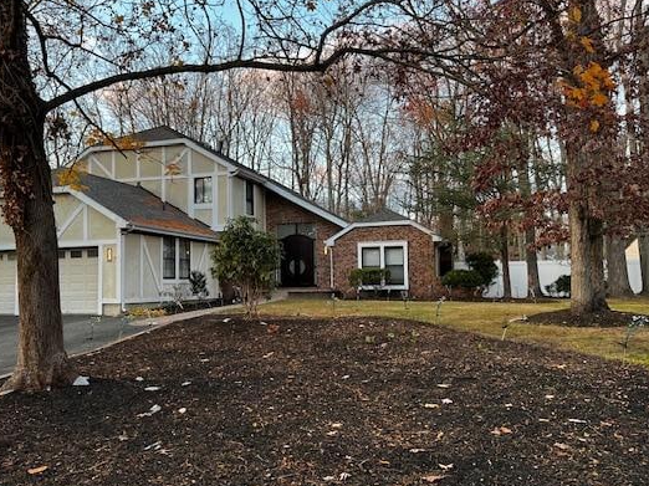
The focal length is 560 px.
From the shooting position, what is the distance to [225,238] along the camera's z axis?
1019cm

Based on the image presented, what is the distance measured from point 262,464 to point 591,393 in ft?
9.83

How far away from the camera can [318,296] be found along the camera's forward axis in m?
20.4

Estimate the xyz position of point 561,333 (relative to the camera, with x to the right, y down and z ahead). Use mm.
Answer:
(3671, 1410, 8800)

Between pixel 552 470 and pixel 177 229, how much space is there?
596 inches

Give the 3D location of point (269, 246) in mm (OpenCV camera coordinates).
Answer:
(-1013, 68, 10123)

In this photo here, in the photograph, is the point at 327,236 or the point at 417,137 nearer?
the point at 327,236

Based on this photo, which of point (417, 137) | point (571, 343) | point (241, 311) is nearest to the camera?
point (571, 343)

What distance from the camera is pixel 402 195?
32.8 m

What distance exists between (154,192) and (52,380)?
16265 mm

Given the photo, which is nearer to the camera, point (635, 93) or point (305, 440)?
point (305, 440)

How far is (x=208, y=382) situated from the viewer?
5519mm

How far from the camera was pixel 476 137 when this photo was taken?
5.13 meters

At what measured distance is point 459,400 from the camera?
15.2ft

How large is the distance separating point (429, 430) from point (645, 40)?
438 centimetres

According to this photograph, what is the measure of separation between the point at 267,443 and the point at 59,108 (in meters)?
4.81

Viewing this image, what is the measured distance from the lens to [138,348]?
25.6ft

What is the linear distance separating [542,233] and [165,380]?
8.61 meters

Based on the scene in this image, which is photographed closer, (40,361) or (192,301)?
(40,361)

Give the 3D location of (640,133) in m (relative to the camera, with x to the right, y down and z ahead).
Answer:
(4.82, -1.67, 8.71)

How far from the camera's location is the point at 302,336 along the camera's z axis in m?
7.78

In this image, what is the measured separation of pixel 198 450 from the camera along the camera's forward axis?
371 centimetres

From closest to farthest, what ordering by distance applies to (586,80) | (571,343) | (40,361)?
1. (586,80)
2. (40,361)
3. (571,343)
